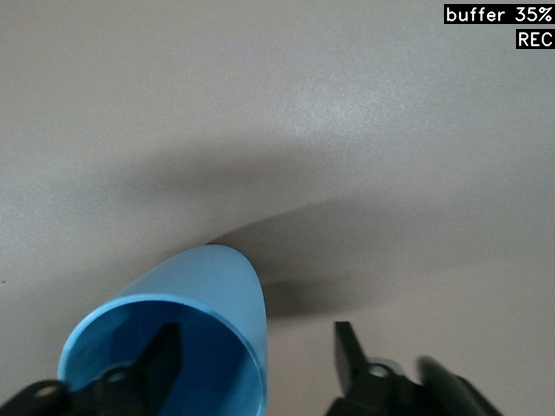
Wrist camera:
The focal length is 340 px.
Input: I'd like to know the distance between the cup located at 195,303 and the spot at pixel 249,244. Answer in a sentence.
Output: Measured point to point, the cup located at 195,303 and the spot at pixel 249,244 are 10.3 cm apart.
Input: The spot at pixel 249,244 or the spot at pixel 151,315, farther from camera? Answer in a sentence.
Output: Looking at the spot at pixel 249,244 and the spot at pixel 151,315, the one further back is the spot at pixel 249,244.
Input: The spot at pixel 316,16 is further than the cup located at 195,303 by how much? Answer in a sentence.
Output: The depth of the spot at pixel 316,16 minus the depth of the cup located at 195,303 comes out to 7.5 cm.
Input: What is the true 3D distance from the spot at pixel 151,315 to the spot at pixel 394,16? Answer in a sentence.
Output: The spot at pixel 394,16 lies at a distance from the spot at pixel 151,315 of about 22.3 cm.
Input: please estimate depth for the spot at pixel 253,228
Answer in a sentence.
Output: From the lens, the spot at pixel 253,228 is about 22.5 cm away.
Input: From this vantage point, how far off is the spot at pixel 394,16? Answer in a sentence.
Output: As far as I can tell, the spot at pixel 394,16 is 19.9 cm from the camera.
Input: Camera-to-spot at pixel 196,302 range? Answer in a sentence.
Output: Looking through the camera, the spot at pixel 196,302 is about 12.5 cm away.
